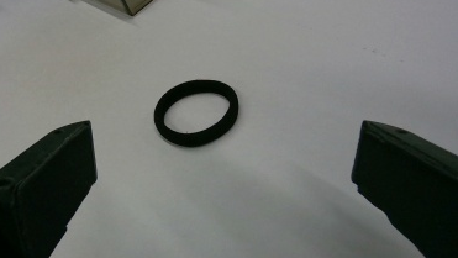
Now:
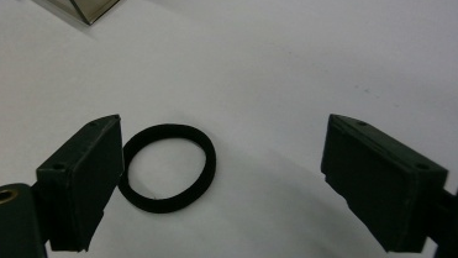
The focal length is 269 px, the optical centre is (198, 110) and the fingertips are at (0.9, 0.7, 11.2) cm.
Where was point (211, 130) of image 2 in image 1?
[235, 86]
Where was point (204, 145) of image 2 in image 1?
[229, 96]
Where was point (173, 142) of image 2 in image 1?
[202, 96]
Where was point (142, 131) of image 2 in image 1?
[177, 86]
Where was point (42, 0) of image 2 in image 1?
[93, 1]
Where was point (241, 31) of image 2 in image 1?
[262, 13]
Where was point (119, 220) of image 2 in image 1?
[155, 154]
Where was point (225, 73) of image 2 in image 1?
[248, 45]
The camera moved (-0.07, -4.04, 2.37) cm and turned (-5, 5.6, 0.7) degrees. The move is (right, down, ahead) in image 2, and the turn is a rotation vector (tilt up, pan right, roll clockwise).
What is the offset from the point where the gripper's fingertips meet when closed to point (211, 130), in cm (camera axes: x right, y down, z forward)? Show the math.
Same point in image 1: (235, 86)
Lens distortion: small
Without the rotation = (235, 86) rotated by (5, -5.6, -0.7) degrees = (208, 62)
Parallax in y = 62 − 130 = -68 px
Pixels from centre = 62 − 110 = -48 px
Depth = (focal length × move down − pixels from centre × move ahead) / parallax = (269 × (-4.04) − (-48) × 2.37) / (-68) = (-1086.76 − (-113.76)) / (-68) = -973 / (-68) = 14.3 cm
Right of the camera = (x − centre x) × depth / focal length = (211 − 198) × 14.3 / 269 = 0.7 cm
Down from the camera = (y − centre y) × depth / focal length = (130 − 110) × 14.3 / 269 = 1.1 cm
Offset = (right, down, depth) − fingertips = (0.7, 1.1, 14.3) − (0.9, 0.7, 11.2) = (-0.2, 0.4, 3.1) cm
Between the fingers? no
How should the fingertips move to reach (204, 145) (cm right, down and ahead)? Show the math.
Same point in image 1: (229, 96)
Lens distortion: small
Without the rotation = (229, 96) rotated by (5, -5.6, -0.7) degrees = (202, 72)
Parallax in y = 72 − 145 = -73 px
Pixels from centre = 72 − 110 = -38 px
Depth = (focal length × move down − pixels from centre × move ahead) / parallax = (269 × (-4.04) − (-38) × 2.37) / (-73) = (-1086.76 − (-90.06)) / (-73) = -996.7 / (-73) = 13.7 cm
Right of the camera = (x − centre x) × depth / focal length = (204 − 198) × 13.7 / 269 = 0.3 cm
Down from the camera = (y − centre y) × depth / focal length = (145 − 110) × 13.7 / 269 = 1.8 cm
Offset = (right, down, depth) − fingertips = (0.3, 1.8, 13.7) − (0.9, 0.7, 11.2) = (-0.6, 1.1, 2.5) cm
Between the fingers? no
